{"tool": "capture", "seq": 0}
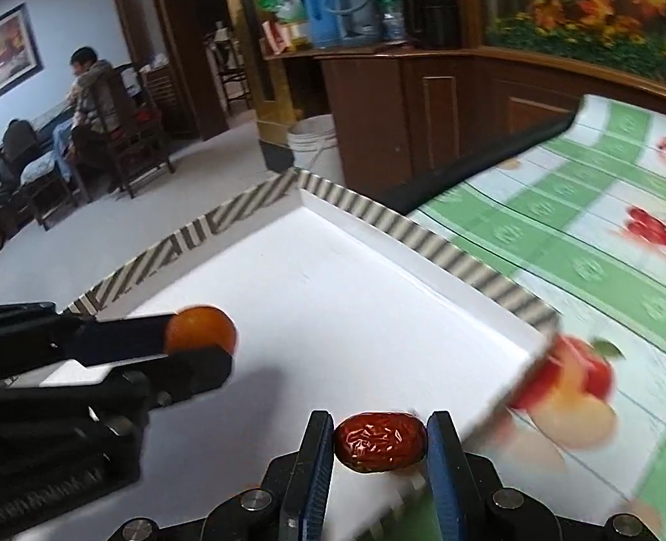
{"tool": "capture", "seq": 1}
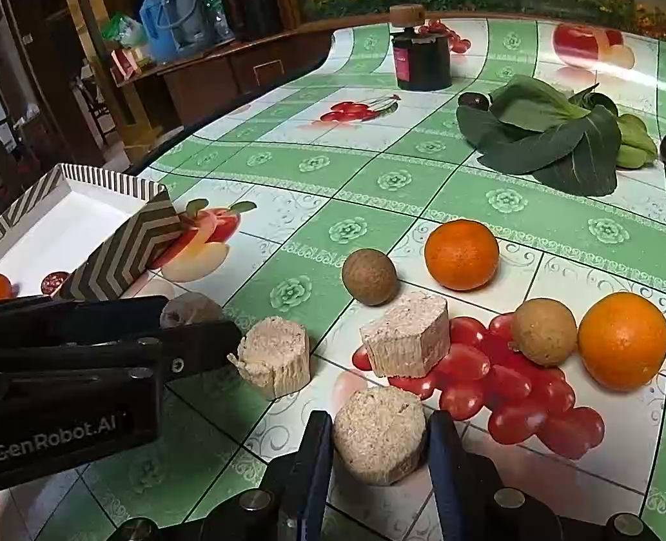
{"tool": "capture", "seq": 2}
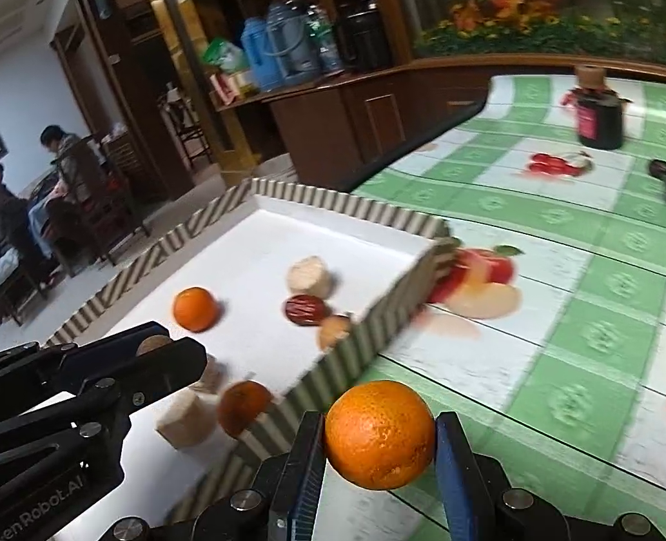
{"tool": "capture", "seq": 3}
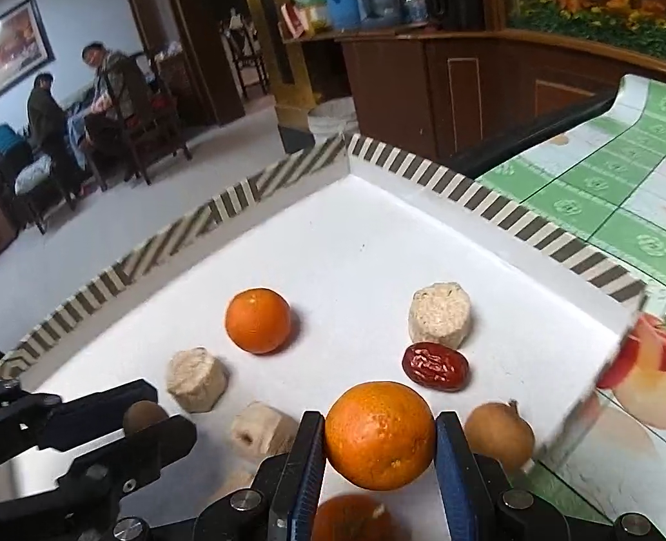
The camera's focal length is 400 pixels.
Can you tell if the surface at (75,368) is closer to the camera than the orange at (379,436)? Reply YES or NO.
NO.
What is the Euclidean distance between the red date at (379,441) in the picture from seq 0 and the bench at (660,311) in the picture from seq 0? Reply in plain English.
The 3D distance between the red date at (379,441) in the picture from seq 0 and the bench at (660,311) in the picture from seq 0 comes to 21.6 centimeters.
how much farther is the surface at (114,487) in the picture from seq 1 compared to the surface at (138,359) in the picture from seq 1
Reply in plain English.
Taking the surface at (138,359) in the picture from seq 1 as the reference, the surface at (114,487) in the picture from seq 1 is farther away by 2.3 centimeters.
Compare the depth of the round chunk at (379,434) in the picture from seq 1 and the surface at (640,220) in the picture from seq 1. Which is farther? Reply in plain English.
Measured from the camera, the farther of the round chunk at (379,434) in the picture from seq 1 and the surface at (640,220) in the picture from seq 1 is the surface at (640,220) in the picture from seq 1.
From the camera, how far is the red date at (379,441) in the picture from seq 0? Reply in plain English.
Along the camera's viewing axis, the red date at (379,441) in the picture from seq 0 is 10.4 centimeters out.
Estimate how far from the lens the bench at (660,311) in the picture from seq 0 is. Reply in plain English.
The z-distance from the camera to the bench at (660,311) in the picture from seq 0 is 19.1 centimeters.
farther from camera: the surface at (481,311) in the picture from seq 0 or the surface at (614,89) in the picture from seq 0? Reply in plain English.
Of the surface at (481,311) in the picture from seq 0 and the surface at (614,89) in the picture from seq 0, the more distant from the viewpoint is the surface at (614,89) in the picture from seq 0.
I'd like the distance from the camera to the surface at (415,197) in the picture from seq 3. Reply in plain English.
The distance from the camera to the surface at (415,197) in the picture from seq 3 is 24.7 centimeters.
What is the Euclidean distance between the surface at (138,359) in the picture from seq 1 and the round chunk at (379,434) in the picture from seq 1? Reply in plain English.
The vector from the surface at (138,359) in the picture from seq 1 to the round chunk at (379,434) in the picture from seq 1 has a length of 7.4 centimeters.
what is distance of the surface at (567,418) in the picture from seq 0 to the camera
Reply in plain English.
The estimated depth of the surface at (567,418) in the picture from seq 0 from the camera is 15.9 centimeters.
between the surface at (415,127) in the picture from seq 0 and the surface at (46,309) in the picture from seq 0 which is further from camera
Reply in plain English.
Of the surface at (415,127) in the picture from seq 0 and the surface at (46,309) in the picture from seq 0, the camera is farther from the surface at (415,127) in the picture from seq 0.
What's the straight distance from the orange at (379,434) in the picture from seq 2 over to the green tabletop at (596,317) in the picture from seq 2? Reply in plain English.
From the orange at (379,434) in the picture from seq 2 to the green tabletop at (596,317) in the picture from seq 2 it is 16.1 centimeters.
